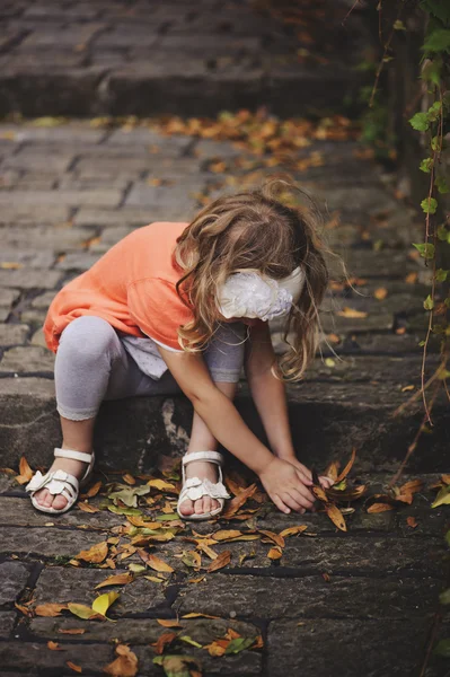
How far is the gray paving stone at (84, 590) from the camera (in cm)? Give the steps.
Edges: (36, 583), (164, 596)
Actual size ≈ 32.0 cm
Size in pixels = √((164 - 36)² + (596 - 583)²) = 129 px
Focal length ≈ 850 px
Distance from the camera = focal length × actual size / size in pixels = 850 × 32.0 / 129 = 210.9 cm
